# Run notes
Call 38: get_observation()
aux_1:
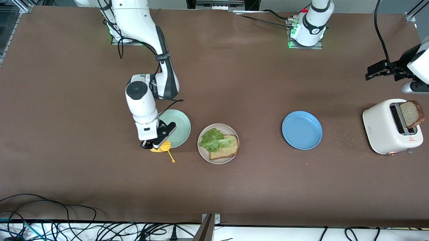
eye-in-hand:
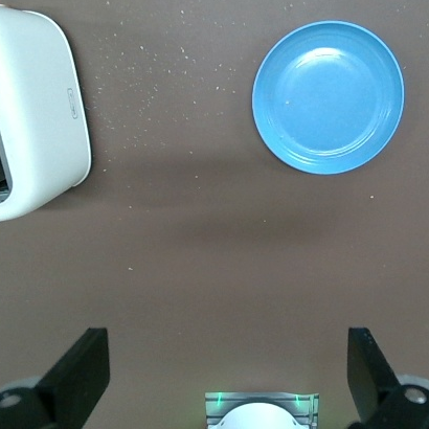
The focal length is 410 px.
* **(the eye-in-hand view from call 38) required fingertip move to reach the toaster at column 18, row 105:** 22 cm to the left, 12 cm up and 24 cm forward
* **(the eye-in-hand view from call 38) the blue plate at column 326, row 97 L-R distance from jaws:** 11 cm to the right
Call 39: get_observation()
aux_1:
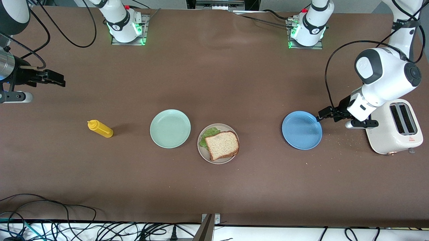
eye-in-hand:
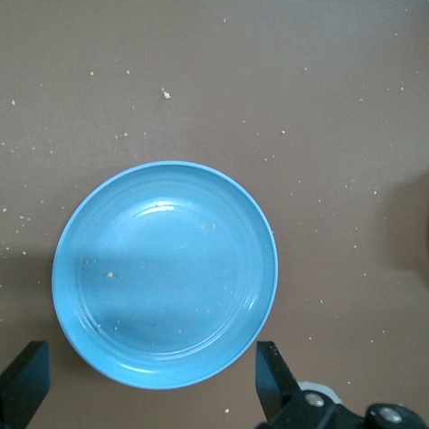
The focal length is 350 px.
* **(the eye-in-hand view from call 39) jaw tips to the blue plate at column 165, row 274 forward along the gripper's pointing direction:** 15 cm
